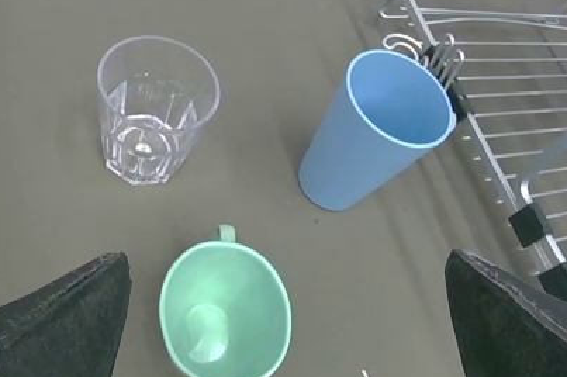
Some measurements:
If the teal-green mug and the blue tumbler traded places in a tray, with the teal-green mug moving to where the blue tumbler is, which way in the image would the teal-green mug move, left or right?
=> right
After releasing the blue tumbler, which way in the camera image should the wrist move to get to the teal-green mug, left or right?
=> left
